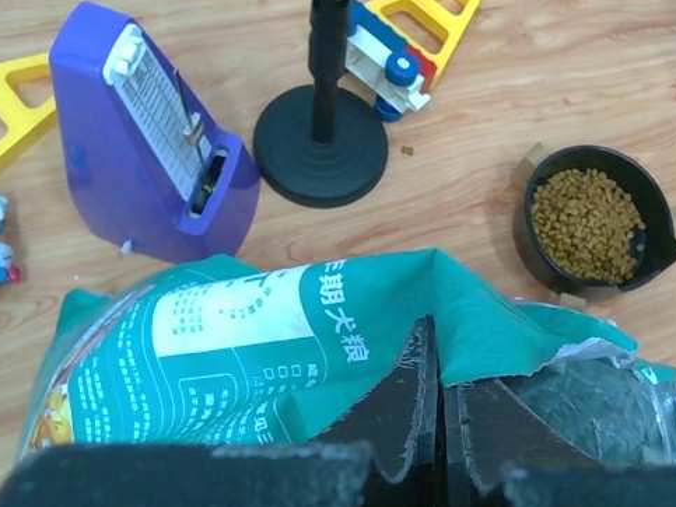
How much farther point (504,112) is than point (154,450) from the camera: 50.5 centimeters.
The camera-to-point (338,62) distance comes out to 39.6 centimeters.
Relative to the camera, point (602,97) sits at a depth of 55.4 centimeters.
